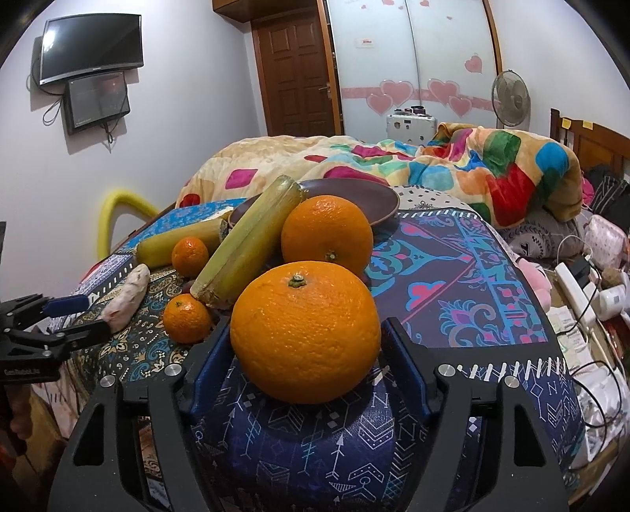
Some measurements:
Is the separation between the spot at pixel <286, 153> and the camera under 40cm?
No.
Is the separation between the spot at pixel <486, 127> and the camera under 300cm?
Yes.
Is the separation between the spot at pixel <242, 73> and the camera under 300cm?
Yes.
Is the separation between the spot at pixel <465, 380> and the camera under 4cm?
No.
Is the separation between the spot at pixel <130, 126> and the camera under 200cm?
Yes.
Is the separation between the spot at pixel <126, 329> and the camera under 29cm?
Yes.
